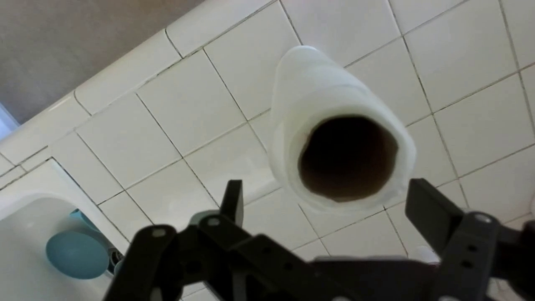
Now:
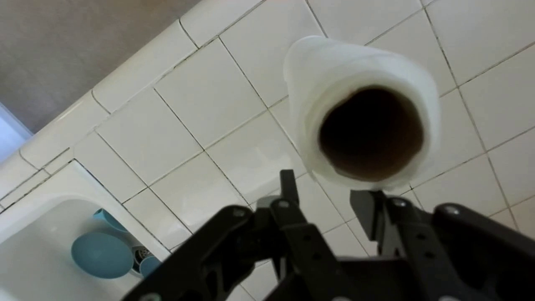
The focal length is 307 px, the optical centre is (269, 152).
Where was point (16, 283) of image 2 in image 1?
out of view
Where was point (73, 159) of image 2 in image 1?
[51, 158]
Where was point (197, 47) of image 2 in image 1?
[181, 57]
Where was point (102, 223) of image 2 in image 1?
[79, 222]
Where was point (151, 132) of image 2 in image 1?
[131, 136]
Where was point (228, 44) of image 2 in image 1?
[211, 56]
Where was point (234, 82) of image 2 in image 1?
[216, 93]
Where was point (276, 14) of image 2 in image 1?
[259, 31]
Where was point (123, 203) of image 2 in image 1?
[98, 204]
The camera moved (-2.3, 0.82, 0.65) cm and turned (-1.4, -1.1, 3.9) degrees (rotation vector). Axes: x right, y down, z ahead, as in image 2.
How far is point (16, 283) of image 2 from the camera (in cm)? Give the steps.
Same point in image 1: out of view, so can't triangulate
Estimated depth ≈ 63.8 cm
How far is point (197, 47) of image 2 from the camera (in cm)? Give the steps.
Same point in image 1: (181, 57)
Lens distortion: small
Corrected for the turn = (181, 57) rotated by (1.4, 1.1, -3.9) degrees = (180, 55)
Shift in x = 180 − 197 = -17 px
Pixels from centre = 180 − 269 = -89 px
Depth = (focal length × move right − pixels from centre × move ahead) / shift = (307 × (-2.3) − (-89) × 0.65) / (-17) = (-706.1 − (-57.85)) / (-17) = -648.25 / (-17) = 38.1 cm
